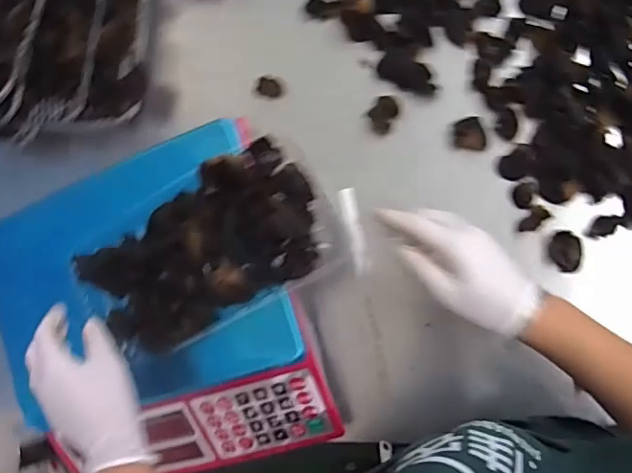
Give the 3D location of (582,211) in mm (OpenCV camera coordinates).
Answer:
(266, -31, 545)

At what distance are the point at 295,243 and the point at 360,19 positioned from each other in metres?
0.282

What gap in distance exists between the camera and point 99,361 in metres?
0.412

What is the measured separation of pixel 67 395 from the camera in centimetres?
39.6

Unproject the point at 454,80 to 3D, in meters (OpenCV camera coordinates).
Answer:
(0.145, -0.162, 0.584)

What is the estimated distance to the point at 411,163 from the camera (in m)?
0.588

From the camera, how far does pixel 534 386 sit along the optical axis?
1.773ft

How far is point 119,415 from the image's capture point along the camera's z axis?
0.395 metres

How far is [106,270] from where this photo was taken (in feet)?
1.576

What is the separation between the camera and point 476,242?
437 millimetres

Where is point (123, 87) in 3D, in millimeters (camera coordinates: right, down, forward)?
(-207, -171, 618)

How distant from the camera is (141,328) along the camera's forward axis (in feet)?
1.609

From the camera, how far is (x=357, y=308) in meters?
0.584
